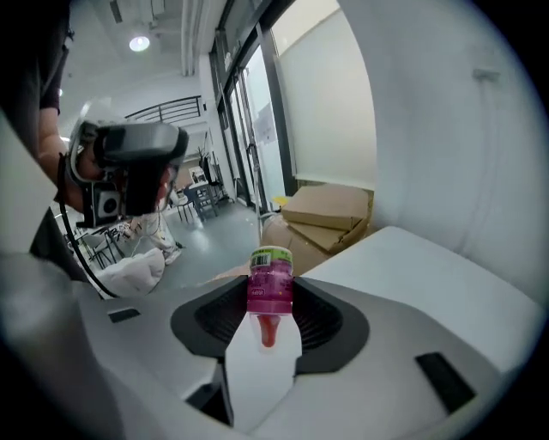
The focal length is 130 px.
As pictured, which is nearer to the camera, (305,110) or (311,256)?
(311,256)

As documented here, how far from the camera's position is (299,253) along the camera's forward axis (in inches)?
17.44

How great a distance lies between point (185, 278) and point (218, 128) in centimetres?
354.2

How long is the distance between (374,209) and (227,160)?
3.677m

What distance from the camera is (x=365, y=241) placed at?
1.010ft

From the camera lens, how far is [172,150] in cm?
8.3

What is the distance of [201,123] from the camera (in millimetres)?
3498

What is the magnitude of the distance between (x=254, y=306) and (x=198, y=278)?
1634 mm

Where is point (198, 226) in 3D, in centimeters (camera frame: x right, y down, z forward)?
(-159.5, 25.6, 262.5)

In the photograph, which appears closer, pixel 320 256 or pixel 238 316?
pixel 238 316

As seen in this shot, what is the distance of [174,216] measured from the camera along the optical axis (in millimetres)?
3537

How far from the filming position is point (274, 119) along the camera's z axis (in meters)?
1.088

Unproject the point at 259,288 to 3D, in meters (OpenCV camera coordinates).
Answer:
(-0.009, 0.055, 0.089)

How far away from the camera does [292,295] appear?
0.090 meters

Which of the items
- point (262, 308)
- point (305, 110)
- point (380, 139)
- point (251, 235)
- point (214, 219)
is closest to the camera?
point (262, 308)

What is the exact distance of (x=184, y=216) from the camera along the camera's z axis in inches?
133.33

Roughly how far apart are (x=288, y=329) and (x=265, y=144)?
1738 millimetres

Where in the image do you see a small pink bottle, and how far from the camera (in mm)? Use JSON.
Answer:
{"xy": [270, 291], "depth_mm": 86}
